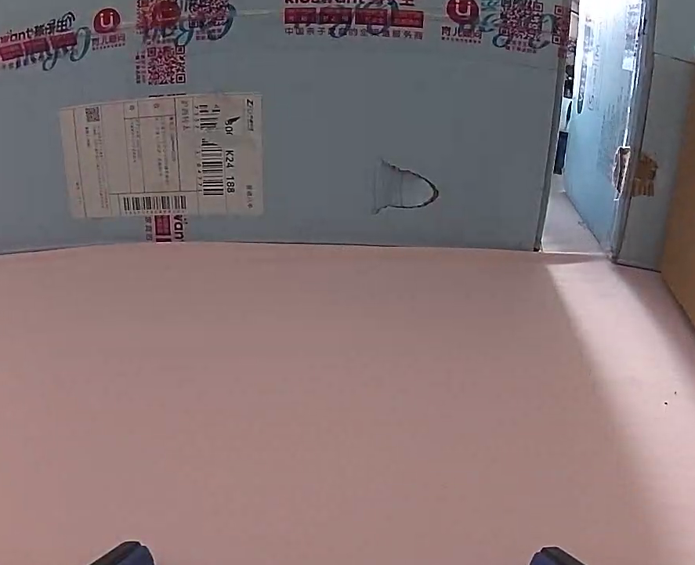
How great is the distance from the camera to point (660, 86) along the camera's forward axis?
0.30 metres

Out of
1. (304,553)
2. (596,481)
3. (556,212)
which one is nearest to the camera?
(304,553)

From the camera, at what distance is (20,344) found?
0.25 m

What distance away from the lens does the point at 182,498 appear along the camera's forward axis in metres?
0.17

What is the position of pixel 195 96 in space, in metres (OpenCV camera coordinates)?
(-0.087, -0.113, 0.326)

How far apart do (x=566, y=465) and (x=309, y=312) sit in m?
0.14

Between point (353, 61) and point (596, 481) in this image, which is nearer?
point (596, 481)

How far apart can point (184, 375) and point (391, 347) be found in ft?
0.29

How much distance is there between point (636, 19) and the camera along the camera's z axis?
11.85 inches

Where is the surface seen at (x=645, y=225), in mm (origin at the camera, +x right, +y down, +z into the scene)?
(187, -45, 339)

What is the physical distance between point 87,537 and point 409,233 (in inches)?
10.08

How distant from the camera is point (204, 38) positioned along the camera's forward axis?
0.31 m

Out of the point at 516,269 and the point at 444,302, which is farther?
the point at 516,269

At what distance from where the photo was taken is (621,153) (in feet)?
1.09

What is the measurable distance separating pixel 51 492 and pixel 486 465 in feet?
0.48

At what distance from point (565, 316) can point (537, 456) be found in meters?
0.12

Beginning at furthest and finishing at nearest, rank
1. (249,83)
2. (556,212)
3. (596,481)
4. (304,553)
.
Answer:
(556,212), (249,83), (596,481), (304,553)

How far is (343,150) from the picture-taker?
336 mm

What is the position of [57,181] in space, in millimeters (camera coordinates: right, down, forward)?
(-186, -74, 347)

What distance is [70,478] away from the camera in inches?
6.83

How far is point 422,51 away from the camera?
31.0 cm

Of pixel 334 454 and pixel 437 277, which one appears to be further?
pixel 437 277

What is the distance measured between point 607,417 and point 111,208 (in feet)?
1.01
